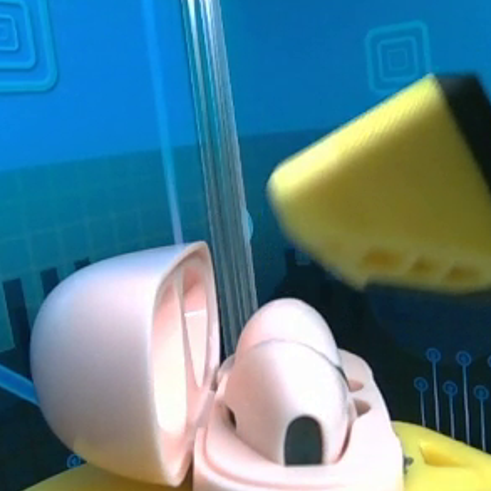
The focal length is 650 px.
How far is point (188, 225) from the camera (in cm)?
84.7
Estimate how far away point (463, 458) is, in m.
0.075
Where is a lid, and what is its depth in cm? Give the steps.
Pixel: (126, 335)
Opposite edges: (124, 255), (124, 475)
Size in pixels = 475 - 255 = 220 px
Actual size: about 2.3 cm
Depth = focal length * actual size / size in pixels = 650 * 2.3 / 220 = 6.8 cm
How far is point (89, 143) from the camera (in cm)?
72.2
